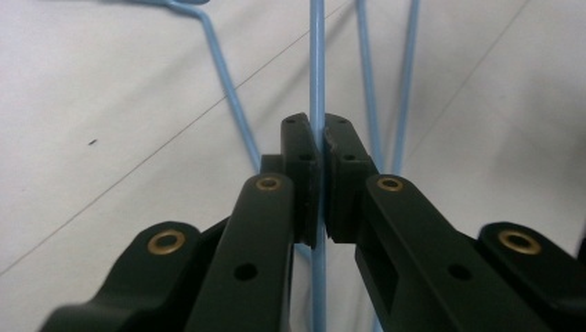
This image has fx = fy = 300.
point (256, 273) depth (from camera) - 0.05 m.
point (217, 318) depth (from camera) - 0.04 m.
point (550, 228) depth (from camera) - 0.17 m.
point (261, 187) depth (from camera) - 0.08 m.
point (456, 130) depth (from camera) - 0.18 m.
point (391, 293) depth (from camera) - 0.07 m.
